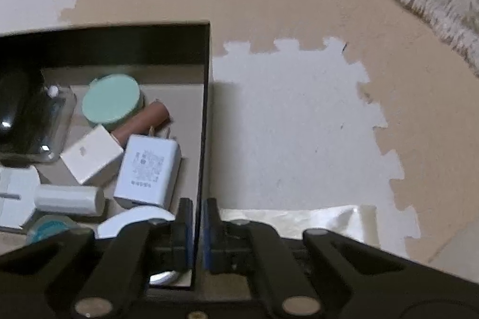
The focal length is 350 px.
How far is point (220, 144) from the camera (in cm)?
26.3
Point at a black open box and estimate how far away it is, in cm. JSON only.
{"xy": [98, 41], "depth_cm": 25.7}
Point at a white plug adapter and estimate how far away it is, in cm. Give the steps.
Location: (148, 166)
Edge pixels: (120, 167), (176, 180)
Size in pixels = √((176 − 120)² + (180 − 167)²) = 57 px
Actual size ≈ 3.8 cm
Distance from the camera = focal length × actual size ÷ size in pixels = 350 × 3.8 ÷ 57 = 23.3 cm
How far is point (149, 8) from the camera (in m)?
0.358
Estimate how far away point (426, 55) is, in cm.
30.4
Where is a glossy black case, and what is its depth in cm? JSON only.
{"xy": [8, 112], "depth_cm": 23.3}
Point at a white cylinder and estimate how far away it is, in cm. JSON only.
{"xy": [70, 200], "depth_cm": 21.2}
